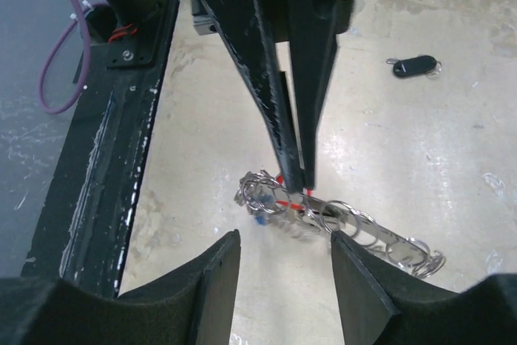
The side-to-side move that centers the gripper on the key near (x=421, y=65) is 15.3cm right.
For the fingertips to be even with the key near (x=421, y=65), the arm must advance 25.5cm.
